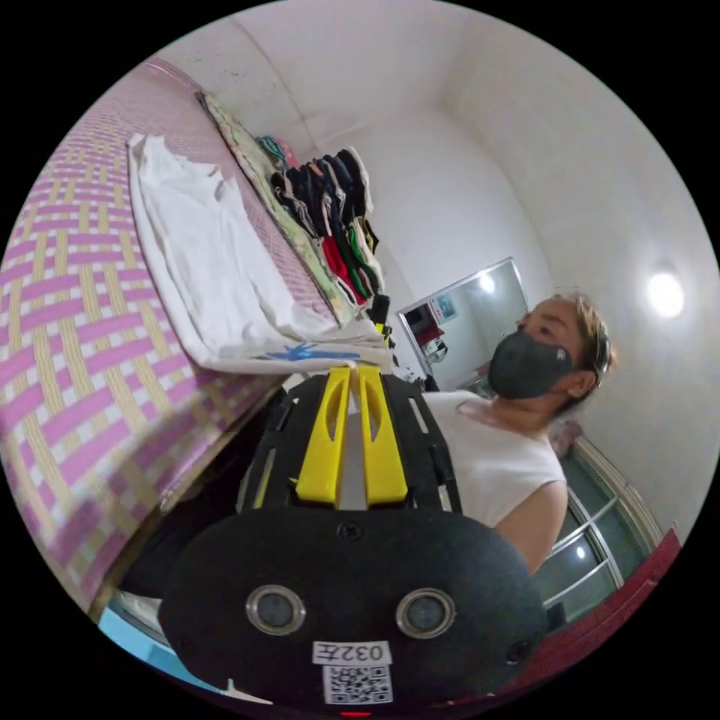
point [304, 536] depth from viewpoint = 0.044 metres.
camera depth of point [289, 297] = 0.485 metres.
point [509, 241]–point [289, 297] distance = 2.900 metres.
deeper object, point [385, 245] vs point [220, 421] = Point [385, 245].
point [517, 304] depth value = 2.330 metres.
